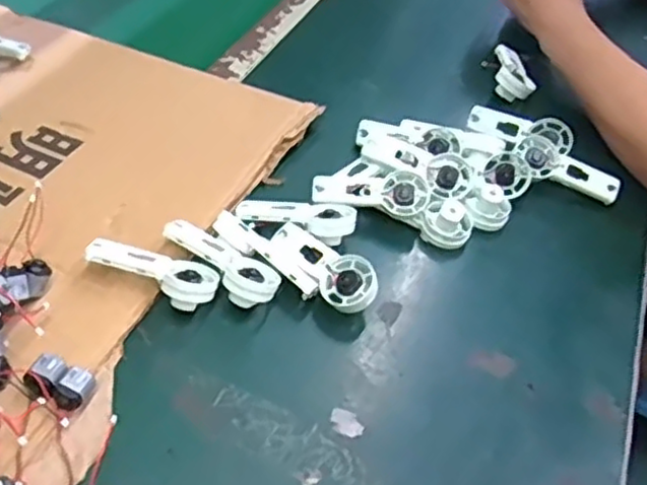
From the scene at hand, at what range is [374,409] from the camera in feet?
1.528

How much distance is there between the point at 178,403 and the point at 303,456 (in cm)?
8.5

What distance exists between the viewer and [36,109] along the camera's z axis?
0.609m

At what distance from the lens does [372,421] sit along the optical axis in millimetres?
459

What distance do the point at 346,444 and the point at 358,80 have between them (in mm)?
386

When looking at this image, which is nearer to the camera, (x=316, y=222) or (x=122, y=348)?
(x=122, y=348)

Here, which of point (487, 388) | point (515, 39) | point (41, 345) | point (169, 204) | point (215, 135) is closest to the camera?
point (41, 345)

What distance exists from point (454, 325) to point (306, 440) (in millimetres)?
143

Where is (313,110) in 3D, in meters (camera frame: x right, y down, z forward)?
(-0.010, -0.124, 0.641)

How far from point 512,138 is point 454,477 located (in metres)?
0.326

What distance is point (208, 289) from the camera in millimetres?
488

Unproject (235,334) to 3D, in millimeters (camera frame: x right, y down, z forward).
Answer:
(-62, 64, 489)

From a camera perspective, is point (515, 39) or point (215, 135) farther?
point (515, 39)

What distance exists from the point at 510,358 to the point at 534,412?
4.0cm

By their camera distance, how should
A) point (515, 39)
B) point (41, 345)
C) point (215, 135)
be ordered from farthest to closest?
point (515, 39) > point (215, 135) > point (41, 345)

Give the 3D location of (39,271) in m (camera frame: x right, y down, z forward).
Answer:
(-0.193, 0.020, 0.461)

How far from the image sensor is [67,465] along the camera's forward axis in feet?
1.342

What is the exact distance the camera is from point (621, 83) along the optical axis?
2.125 ft

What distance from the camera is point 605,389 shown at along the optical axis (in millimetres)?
501

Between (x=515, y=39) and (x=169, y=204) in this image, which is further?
(x=515, y=39)

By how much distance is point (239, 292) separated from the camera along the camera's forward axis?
1.589ft

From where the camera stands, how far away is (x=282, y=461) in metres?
0.432
